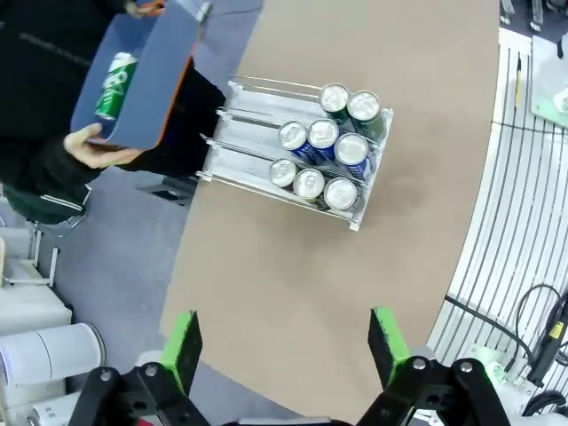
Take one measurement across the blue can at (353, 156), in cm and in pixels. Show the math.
Physical size: about 5.0 cm
Edge pixels: (337, 160), (368, 154)
Apparent size = sqrt((368 - 337)^2 + (160 - 154)^2) = 32 px
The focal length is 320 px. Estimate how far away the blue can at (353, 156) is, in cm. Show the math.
Depth = focal length * physical size / apparent size = 320 * 5.0 / 32 = 50.0 cm
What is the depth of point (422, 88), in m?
0.58
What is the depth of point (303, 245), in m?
0.64
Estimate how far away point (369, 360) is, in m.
0.57
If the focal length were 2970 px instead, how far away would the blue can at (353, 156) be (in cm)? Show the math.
Depth = focal length * physical size / apparent size = 2970 * 5.0 / 32 = 464.1 cm
